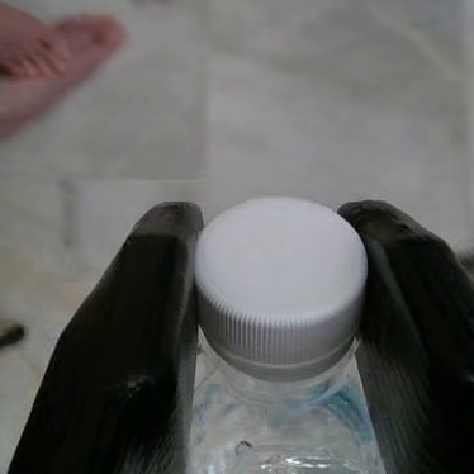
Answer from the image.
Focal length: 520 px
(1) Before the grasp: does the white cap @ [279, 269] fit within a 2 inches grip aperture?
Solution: Yes.
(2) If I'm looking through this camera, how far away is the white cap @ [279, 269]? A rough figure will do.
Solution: 0.08 meters.
